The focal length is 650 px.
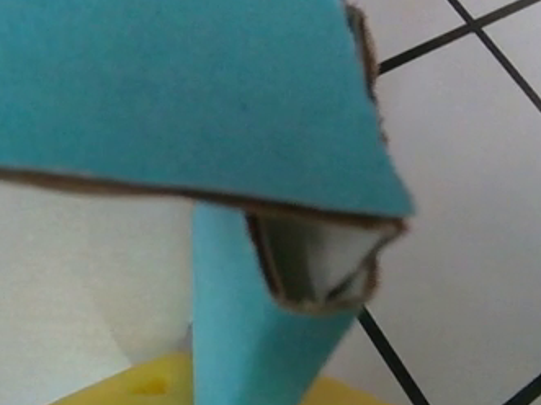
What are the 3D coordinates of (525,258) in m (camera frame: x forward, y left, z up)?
(0.200, -0.074, -0.016)

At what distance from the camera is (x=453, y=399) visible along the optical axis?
17.7 centimetres

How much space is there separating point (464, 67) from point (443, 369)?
0.334 feet

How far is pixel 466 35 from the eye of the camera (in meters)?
0.230

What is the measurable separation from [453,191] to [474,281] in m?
0.027

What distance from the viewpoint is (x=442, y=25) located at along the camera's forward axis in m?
0.228

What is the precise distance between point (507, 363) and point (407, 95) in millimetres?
84

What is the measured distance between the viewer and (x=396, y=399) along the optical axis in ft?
0.564

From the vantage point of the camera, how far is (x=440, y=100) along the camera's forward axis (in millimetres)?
214

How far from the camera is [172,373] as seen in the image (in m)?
0.083

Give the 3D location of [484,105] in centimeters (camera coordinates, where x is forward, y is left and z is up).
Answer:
(21.9, -7.0, 3.2)

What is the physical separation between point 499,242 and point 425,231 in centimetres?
2.3

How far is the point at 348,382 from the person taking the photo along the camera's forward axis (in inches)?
6.69

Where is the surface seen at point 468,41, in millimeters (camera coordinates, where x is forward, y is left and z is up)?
(229, -68, 56)

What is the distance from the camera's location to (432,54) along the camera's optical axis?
0.222 meters

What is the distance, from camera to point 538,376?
0.612ft

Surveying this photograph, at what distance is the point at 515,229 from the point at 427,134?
38 millimetres
